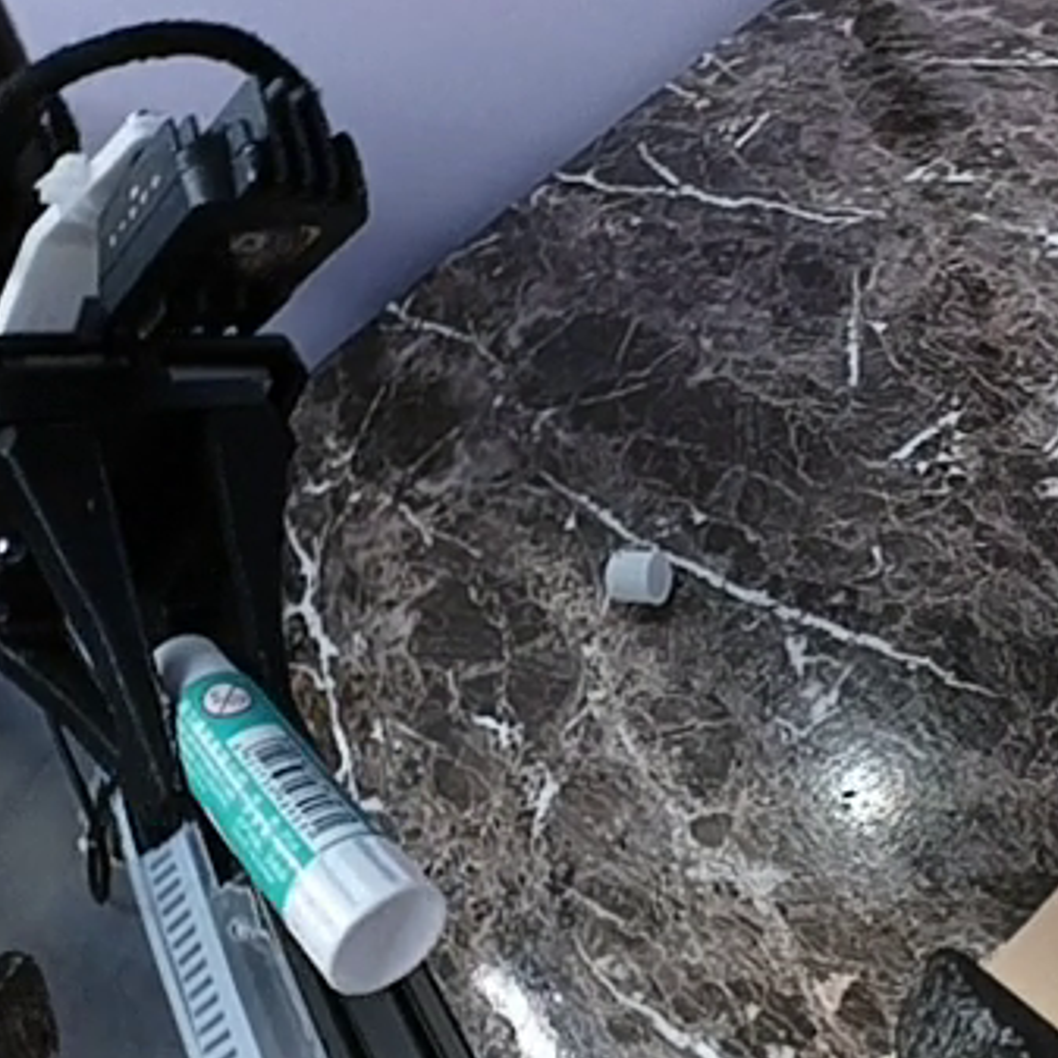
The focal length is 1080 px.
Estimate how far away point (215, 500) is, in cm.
23.1
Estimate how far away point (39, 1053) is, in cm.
9.0
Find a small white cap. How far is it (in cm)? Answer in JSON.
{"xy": [638, 569], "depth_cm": 47.3}
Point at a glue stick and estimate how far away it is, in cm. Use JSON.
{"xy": [359, 905], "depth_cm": 15.7}
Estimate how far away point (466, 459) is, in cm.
62.2
